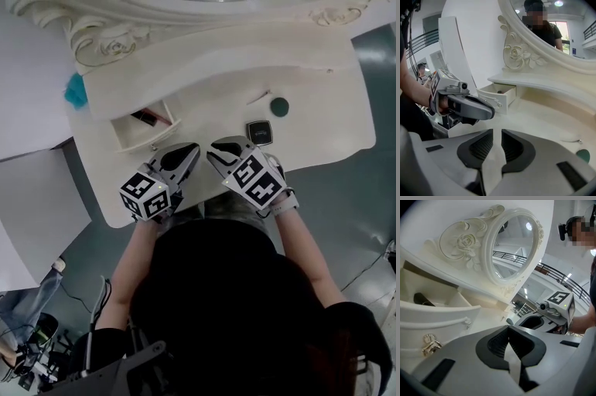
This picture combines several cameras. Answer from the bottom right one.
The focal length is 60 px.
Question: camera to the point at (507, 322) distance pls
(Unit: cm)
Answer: 32.2 cm.

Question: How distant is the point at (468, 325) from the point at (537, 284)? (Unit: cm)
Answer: 365.2 cm.

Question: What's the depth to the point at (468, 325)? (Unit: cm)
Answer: 9.6 cm.

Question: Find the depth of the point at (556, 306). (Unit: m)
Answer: 0.096 m.

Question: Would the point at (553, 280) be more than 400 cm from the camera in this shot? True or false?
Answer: False.

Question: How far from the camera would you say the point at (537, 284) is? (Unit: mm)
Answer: 2812 mm.

